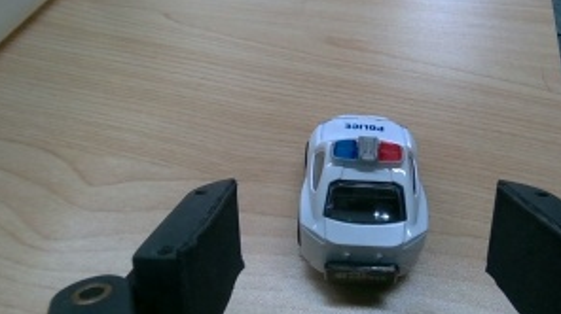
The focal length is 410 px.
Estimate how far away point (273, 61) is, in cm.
20.2
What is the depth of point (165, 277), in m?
0.07
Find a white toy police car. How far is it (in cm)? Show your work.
Position in the image: (364, 193)
Edges: (302, 195), (427, 202)
Size in pixels = √((427 - 302)² + (202 - 195)²) = 125 px
Real size ≈ 3.9 cm
Distance from the camera = focal length × real size / size in pixels = 410 × 3.9 / 125 = 12.8 cm
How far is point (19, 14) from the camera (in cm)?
20.9
